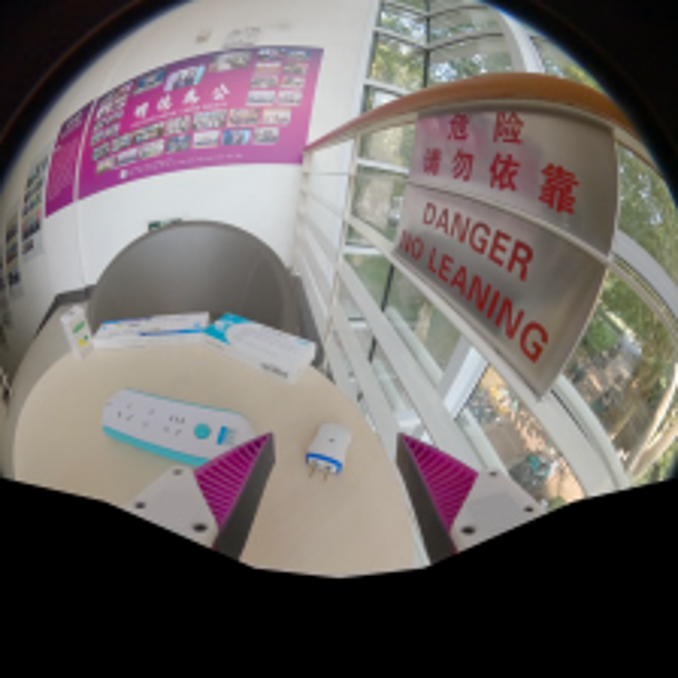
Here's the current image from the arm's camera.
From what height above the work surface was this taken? 237 mm
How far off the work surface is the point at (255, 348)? 22 mm
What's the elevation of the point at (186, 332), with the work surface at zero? 16 mm
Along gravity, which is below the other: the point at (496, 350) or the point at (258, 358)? the point at (258, 358)
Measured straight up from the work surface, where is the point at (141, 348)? 0 mm
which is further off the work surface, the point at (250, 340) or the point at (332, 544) the point at (250, 340)
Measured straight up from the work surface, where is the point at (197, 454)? 28 mm
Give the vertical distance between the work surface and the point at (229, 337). 23 mm
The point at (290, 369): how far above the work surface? 19 mm
